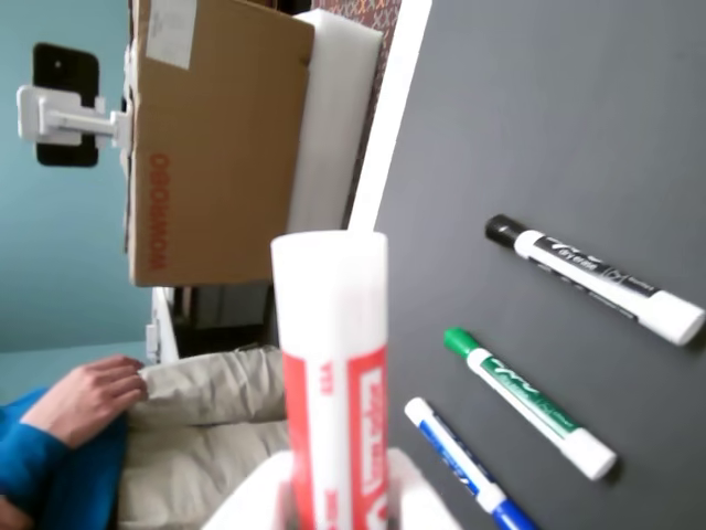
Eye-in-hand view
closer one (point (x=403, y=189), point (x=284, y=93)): Point (x=403, y=189)
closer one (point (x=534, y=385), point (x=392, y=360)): Point (x=534, y=385)
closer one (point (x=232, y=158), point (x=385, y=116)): Point (x=385, y=116)
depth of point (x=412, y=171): 14 inches
